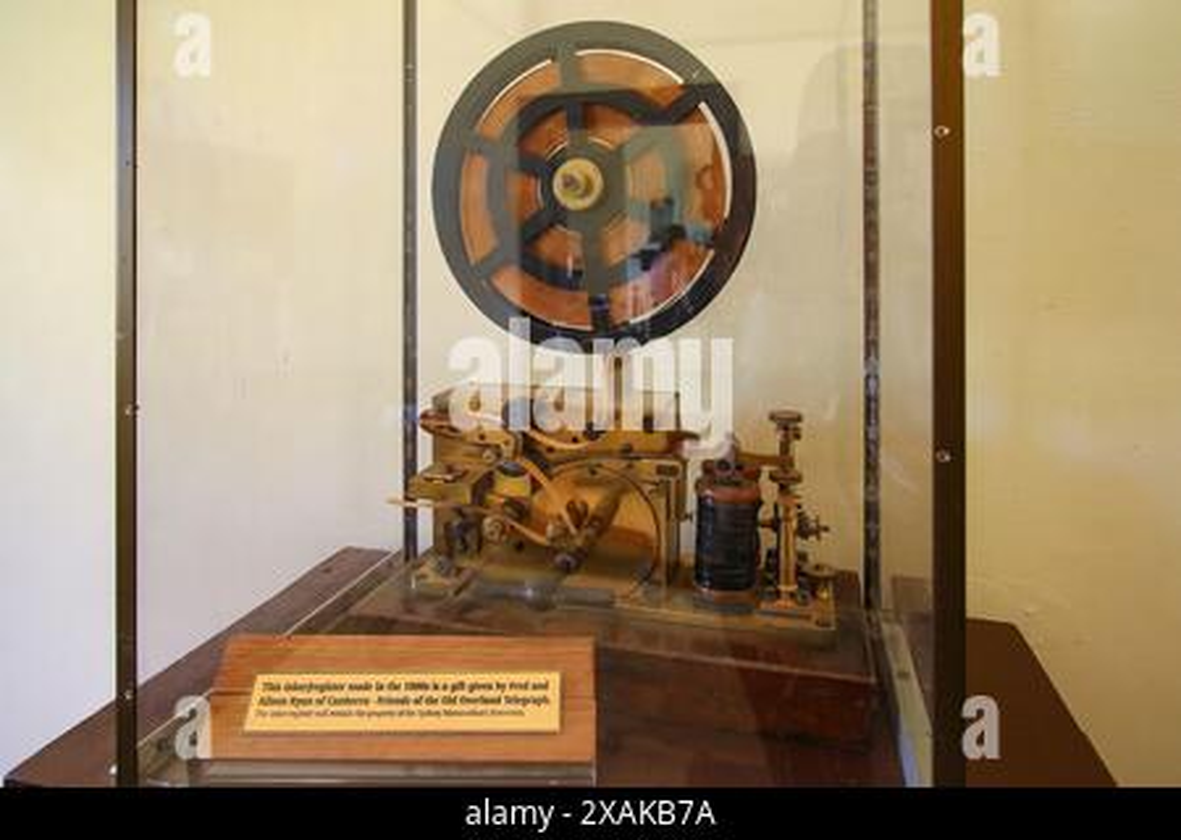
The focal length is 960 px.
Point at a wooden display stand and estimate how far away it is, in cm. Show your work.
Position in the image: (675, 660)
Endpoints: (334, 623), (875, 696)
Size in pixels = √((875 - 334)² + (696 - 623)²) = 546 px
Actual size ≈ 32.1 cm
Depth = focal length · actual size / size in pixels = 960 · 32.1 / 546 = 56.4 cm
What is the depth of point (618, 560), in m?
0.664
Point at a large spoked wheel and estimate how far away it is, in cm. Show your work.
Position in the image: (594, 185)
Endpoints: (463, 284), (723, 87)
Size in pixels = √((723 - 463)² + (284 - 87)²) = 326 px
Actual size ≈ 23.7 cm
Depth = focal length · actual size / size in pixels = 960 · 23.7 / 326 = 69.8 cm
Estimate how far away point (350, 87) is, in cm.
87.0
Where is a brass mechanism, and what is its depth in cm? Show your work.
Position in the image: (618, 518)
Endpoints: (413, 486), (833, 576)
Size in pixels = √((833 - 413)² + (576 - 486)²) = 430 px
Actual size ≈ 29.1 cm
Depth = focal length · actual size / size in pixels = 960 · 29.1 / 430 = 65.0 cm
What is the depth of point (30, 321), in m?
0.966
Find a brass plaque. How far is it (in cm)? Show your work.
Position in the image: (408, 702)
Endpoints: (250, 704), (560, 702)
Size in pixels = √((560 - 250)² + (704 - 702)²) = 310 px
Actual size ≈ 17.3 cm
Depth = focal length · actual size / size in pixels = 960 · 17.3 / 310 = 53.6 cm
